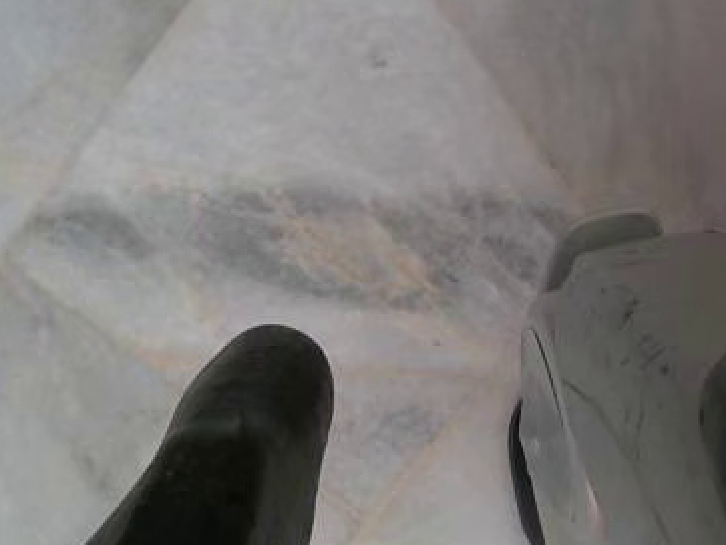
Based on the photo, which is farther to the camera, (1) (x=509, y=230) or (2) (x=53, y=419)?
(2) (x=53, y=419)

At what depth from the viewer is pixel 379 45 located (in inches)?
22.60

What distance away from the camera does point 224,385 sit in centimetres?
8.6

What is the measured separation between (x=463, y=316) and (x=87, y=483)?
0.298 meters

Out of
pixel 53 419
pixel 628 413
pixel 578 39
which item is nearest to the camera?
pixel 628 413

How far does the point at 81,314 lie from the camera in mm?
608

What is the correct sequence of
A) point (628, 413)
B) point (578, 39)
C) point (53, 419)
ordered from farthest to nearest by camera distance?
point (53, 419), point (578, 39), point (628, 413)

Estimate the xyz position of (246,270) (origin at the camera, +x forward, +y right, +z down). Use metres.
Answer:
(0.587, -0.081, 0.000)

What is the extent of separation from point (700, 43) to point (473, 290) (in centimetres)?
22.5

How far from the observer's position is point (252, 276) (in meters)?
0.586

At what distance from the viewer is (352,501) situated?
0.566 meters

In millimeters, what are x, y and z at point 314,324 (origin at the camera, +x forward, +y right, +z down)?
(577, -33, 38)

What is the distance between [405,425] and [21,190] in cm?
32.1

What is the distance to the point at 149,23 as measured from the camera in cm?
60.2

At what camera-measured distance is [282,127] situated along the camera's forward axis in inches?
23.01

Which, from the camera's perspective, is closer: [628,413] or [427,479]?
[628,413]

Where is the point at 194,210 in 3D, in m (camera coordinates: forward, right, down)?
(0.595, -0.117, -0.042)

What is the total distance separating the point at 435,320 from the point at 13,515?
1.121 ft

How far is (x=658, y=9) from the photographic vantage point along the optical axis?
0.541 m

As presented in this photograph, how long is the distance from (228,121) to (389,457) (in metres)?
0.260

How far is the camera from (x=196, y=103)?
59.5 cm

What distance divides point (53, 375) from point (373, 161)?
0.910 ft
